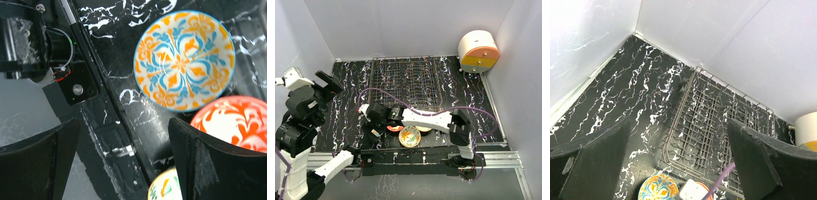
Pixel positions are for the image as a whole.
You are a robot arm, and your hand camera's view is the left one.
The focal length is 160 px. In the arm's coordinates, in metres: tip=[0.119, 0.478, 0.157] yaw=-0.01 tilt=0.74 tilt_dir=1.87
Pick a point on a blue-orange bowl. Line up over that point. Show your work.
Blue-orange bowl: at (183, 62)
Where the gripper would land: (148, 97)
Error right in the picture: about 0.054 m
Error up in the picture: about 0.058 m
Picture right, in the arm's axes = (cos(yaw), sin(yaw)) = (cos(-0.01), sin(-0.01)) = (1.000, -0.010)
Picture up, in the arm's axes = (-sin(yaw), cos(yaw)) = (0.010, 1.000)
Move = error right * picture right + error up * picture up = 0.054 * (1.000, -0.010) + 0.058 * (0.010, 1.000) = (0.055, 0.057) m
New position = tip + move = (0.119, 0.478) + (0.055, 0.057) = (0.174, 0.535) m
Distance to move = sqrt(0.055^2 + 0.057^2) = 0.079 m
Lined up before the move (within 0.02 m)? 0.079 >= 0.02, so no
